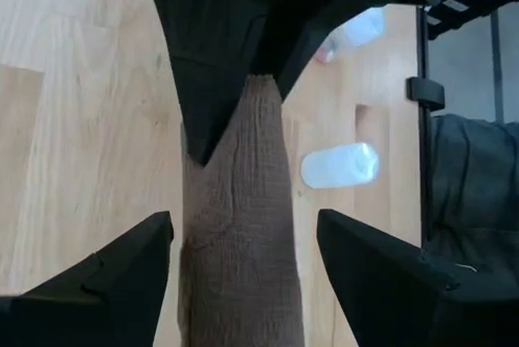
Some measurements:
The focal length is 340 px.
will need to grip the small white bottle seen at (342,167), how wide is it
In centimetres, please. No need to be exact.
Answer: Around 3 cm across.
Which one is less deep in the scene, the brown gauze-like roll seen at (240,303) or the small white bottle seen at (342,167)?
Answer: Looks like the brown gauze-like roll.
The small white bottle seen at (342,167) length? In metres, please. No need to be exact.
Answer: 0.07 m or so.
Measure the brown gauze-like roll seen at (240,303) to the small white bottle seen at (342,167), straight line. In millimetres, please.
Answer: Approximately 193 mm.
